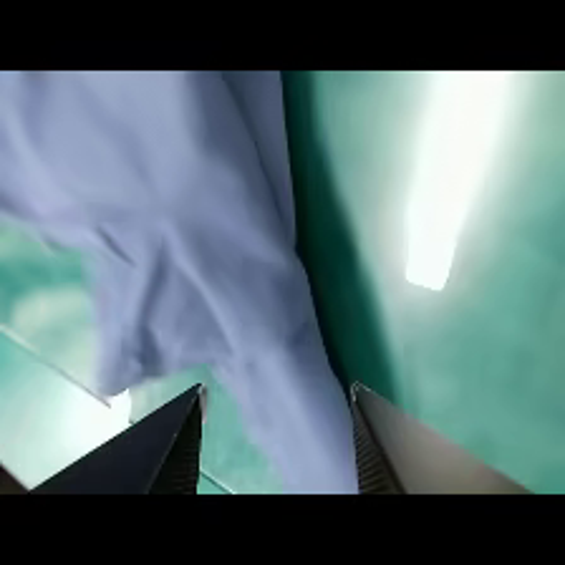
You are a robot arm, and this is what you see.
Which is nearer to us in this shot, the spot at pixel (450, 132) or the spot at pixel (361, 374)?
Closer: the spot at pixel (450, 132)
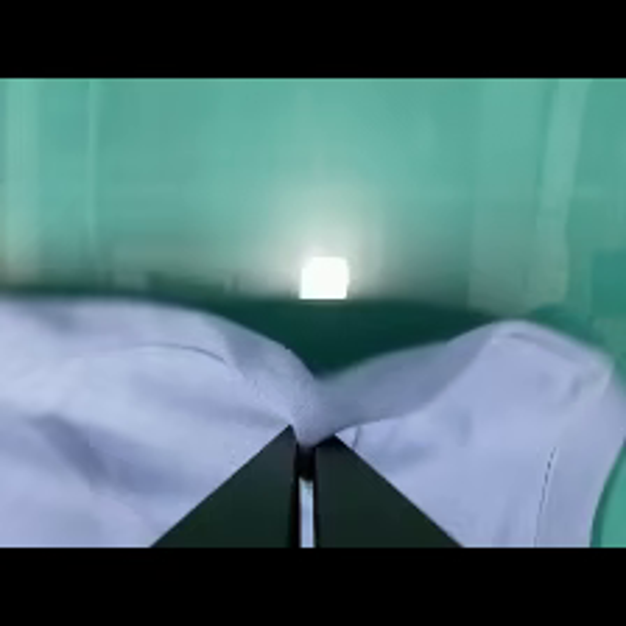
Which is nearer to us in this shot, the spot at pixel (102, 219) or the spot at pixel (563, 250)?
Closer: the spot at pixel (563, 250)
